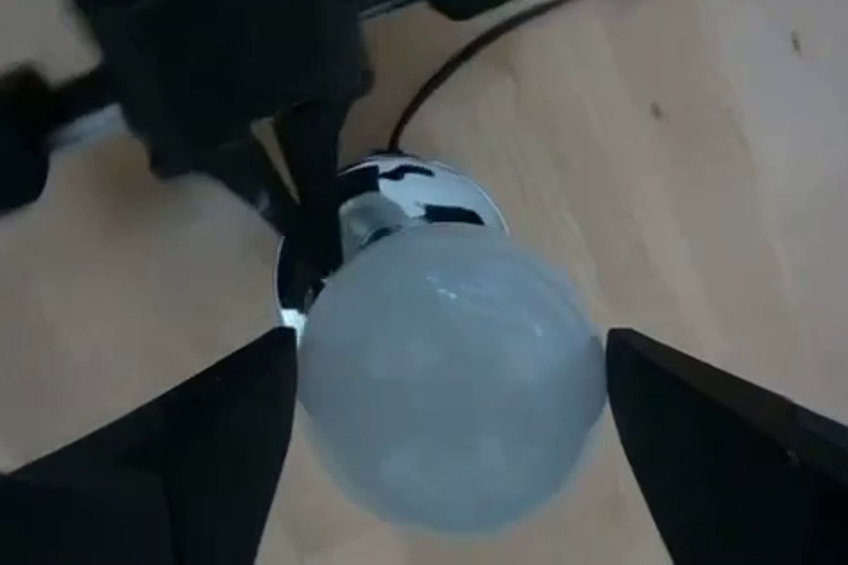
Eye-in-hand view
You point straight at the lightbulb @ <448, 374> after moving 0.1 centimeters left and 0.3 centimeters down.
